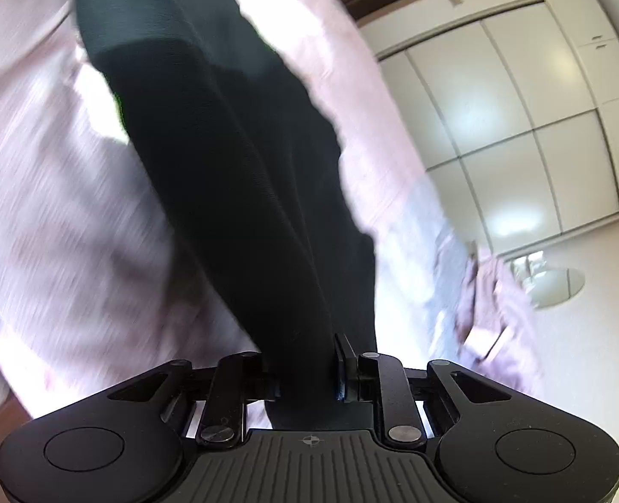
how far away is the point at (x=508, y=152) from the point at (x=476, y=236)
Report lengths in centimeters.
About 61.9 cm.
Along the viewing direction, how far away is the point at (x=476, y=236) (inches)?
About 76.7 in.
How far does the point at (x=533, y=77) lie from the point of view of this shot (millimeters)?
About 1506 mm.
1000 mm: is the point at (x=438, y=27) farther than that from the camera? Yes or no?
Yes.
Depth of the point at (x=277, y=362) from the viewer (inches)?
About 4.1 in.
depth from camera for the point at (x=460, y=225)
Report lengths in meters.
About 1.978 m.
